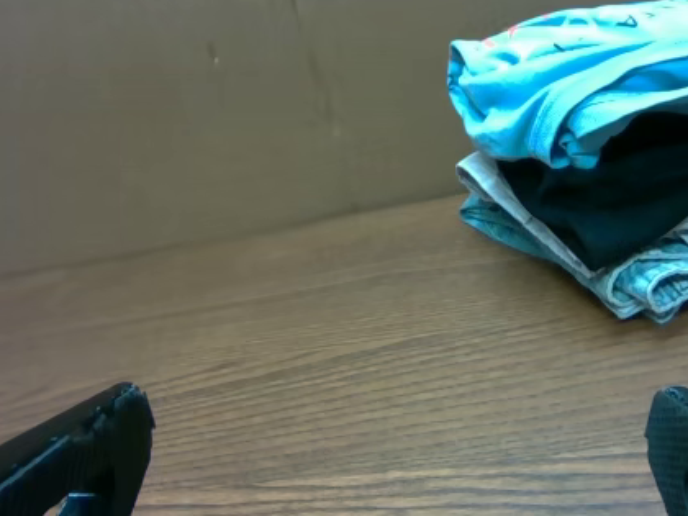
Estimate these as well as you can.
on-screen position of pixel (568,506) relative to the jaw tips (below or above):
below
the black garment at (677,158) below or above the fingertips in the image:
above
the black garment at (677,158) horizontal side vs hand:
right
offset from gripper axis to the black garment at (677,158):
right 17.1 cm, down 3.1 cm
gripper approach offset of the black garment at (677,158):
24.3 cm
